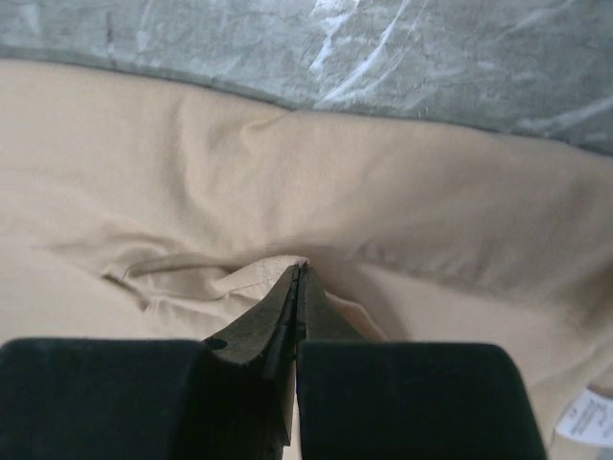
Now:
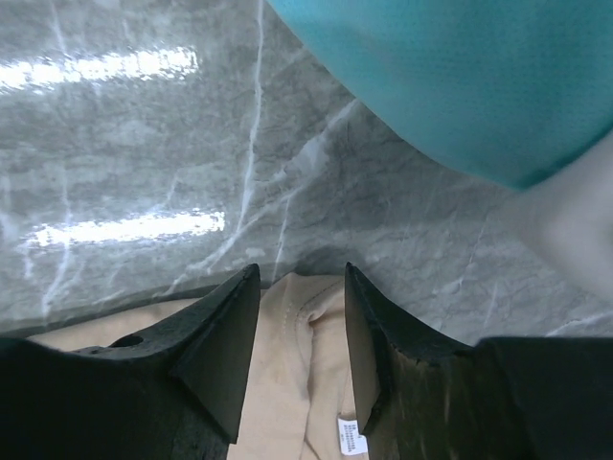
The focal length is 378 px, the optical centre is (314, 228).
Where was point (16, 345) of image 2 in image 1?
on the gripper
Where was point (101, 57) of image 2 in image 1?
out of view
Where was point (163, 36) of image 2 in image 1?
out of view
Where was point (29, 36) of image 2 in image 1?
out of view
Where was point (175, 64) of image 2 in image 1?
out of view
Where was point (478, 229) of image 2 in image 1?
out of view
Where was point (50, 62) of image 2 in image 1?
out of view
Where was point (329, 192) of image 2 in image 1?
out of view
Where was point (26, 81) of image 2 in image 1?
out of view
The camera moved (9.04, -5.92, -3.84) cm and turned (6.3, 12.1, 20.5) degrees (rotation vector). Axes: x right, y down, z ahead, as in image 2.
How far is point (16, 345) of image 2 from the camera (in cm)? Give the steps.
Same point in image 1: it moves with the camera, so can't triangulate
Depth by eye ~ 3.5 cm
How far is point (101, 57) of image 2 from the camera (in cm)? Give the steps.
Same point in image 1: out of view, so can't triangulate
Depth by eye ~ 14.5 cm
